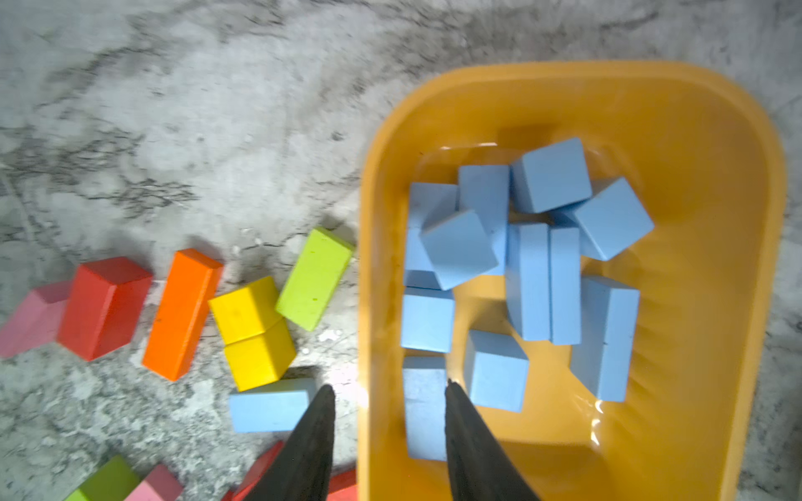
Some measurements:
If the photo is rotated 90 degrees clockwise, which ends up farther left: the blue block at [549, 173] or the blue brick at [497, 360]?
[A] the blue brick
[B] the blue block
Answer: A
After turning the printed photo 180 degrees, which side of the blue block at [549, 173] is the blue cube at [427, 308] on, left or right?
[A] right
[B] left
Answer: A
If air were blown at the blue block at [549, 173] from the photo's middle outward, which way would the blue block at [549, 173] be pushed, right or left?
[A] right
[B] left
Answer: A
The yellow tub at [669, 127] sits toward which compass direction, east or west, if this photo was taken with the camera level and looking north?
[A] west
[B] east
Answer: B
